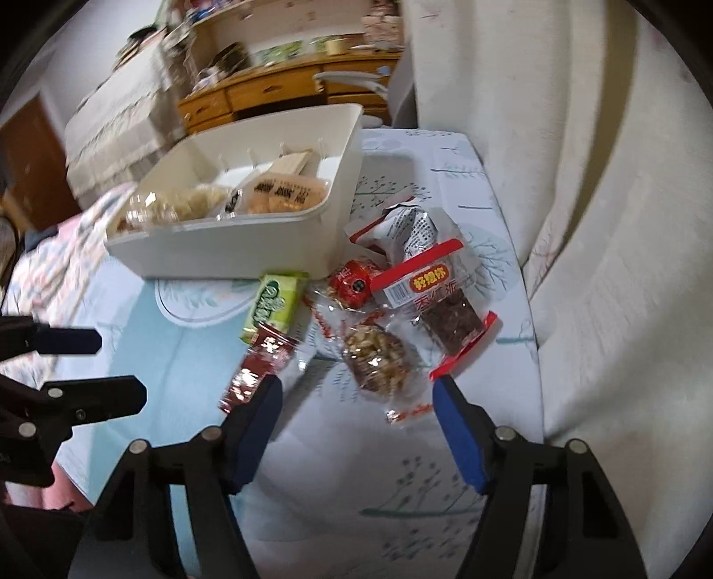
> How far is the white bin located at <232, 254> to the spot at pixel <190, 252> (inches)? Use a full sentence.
A string stretched from the white bin located at <232, 254> to the spot at pixel <190, 252> would measure 1.9 in.
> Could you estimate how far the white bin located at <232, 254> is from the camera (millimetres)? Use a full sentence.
From where the picture was taken, the white bin located at <232, 254> is about 217 mm away.
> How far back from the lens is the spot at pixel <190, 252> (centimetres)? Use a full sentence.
In this image, the depth of the spot at pixel <190, 252> is roughly 22.0 cm.
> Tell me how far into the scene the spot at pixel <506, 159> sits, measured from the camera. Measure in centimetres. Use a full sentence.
The range from the camera to the spot at pixel <506, 159> is 23.4 cm.
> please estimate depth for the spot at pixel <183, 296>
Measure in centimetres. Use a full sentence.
The distance from the camera to the spot at pixel <183, 296> is 26.0 cm.
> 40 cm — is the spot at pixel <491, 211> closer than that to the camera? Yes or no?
yes
